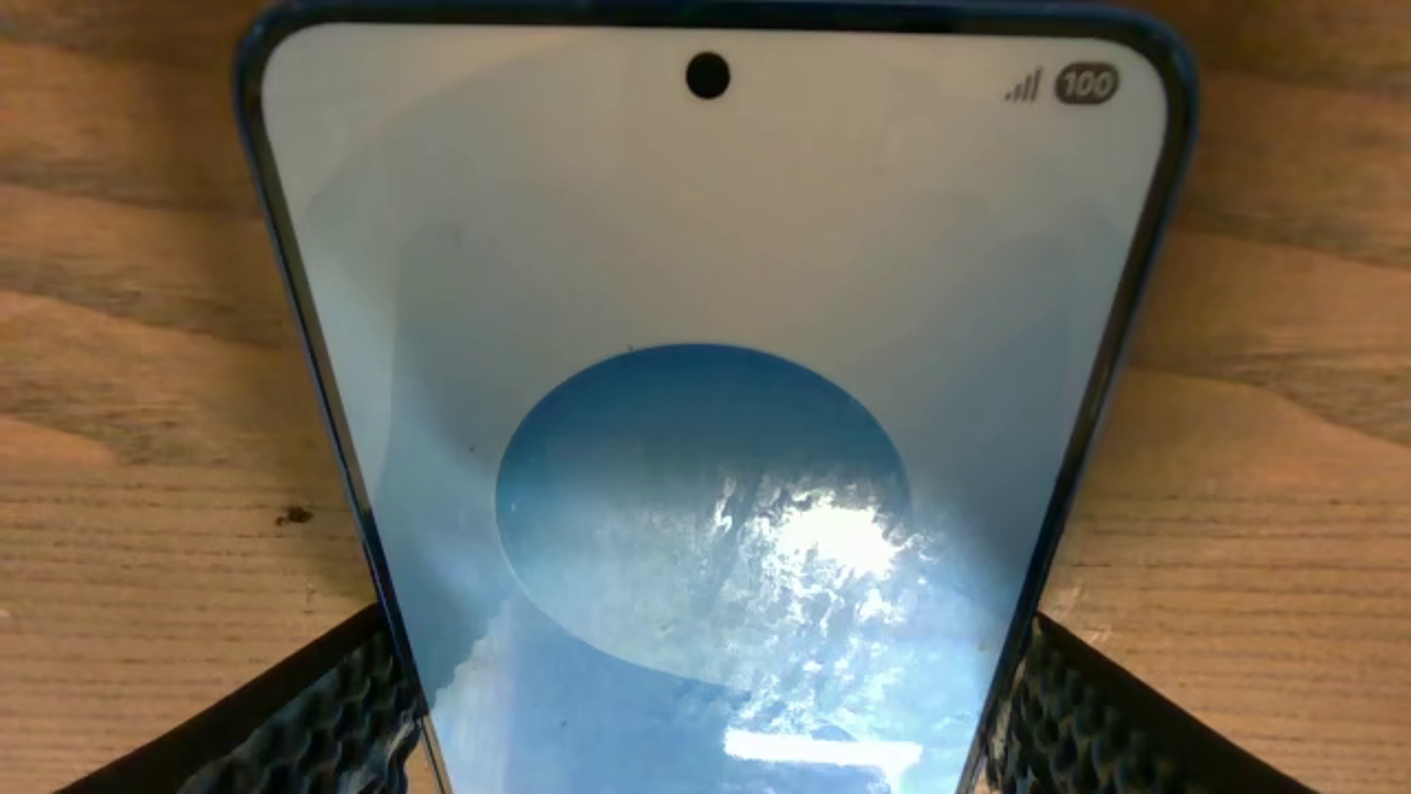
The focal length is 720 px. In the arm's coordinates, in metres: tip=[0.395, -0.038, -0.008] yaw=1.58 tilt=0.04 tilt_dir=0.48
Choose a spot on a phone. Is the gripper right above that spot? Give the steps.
Phone: pixel (717, 252)
Going straight down, the gripper lands at: (704, 651)
Error right in the image ≈ 0.001 m
Error up in the image ≈ 0.057 m
Image right, in the arm's axes = (cos(yaw), sin(yaw)) = (cos(1.58), sin(1.58)) = (-0.009, 1.000)
Image up, in the arm's axes = (-sin(yaw), cos(yaw)) = (-1.000, -0.009)
Move = error right × image right + error up × image up = 0.001 × (-0.009, 1.000) + 0.057 × (-1.000, -0.009) = (-0.057, 0.000) m
Goal = tip + move = (0.395, -0.038) + (-0.057, 0.000) = (0.338, -0.038) m
Distance to move = √((-0.057)² + 0.000²) = 0.057 m
Lined up (within 0.02 m)? 0.057 ≥ 0.02, so no
